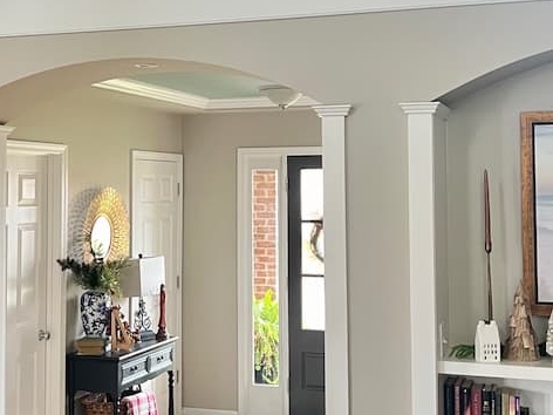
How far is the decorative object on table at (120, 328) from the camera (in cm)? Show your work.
Endpoints: (117, 305), (121, 351)
Physical size: about 28.3 cm
Apparent size = sqrt((121 - 117)^2 + (351 - 305)^2) = 46 px
Focal length: about 1010 px
Distance from the camera = focal length * physical size / apparent size = 1010 * 28.3 / 46 = 621.4 cm
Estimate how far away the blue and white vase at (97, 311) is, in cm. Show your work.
Endpoints: (95, 291), (95, 337)
Physical size: about 28.3 cm
Apparent size = 337 - 291 = 46 px
Distance from the camera = focal length * physical size / apparent size = 1010 * 28.3 / 46 = 621.4 cm
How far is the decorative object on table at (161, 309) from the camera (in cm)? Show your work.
Endpoints: (164, 285), (160, 340)
Physical size: about 36.6 cm
Apparent size = sqrt((164 - 160)^2 + (340 - 285)^2) = 55 px
Distance from the camera = focal length * physical size / apparent size = 1010 * 36.6 / 55 = 672.1 cm
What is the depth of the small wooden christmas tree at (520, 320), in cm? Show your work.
Endpoints: (518, 287), (526, 362)
Physical size: about 26.5 cm
Apparent size = sqrt((526 - 518)^2 + (362 - 287)^2) = 75 px
Distance from the camera = focal length * physical size / apparent size = 1010 * 26.5 / 75 = 356.9 cm
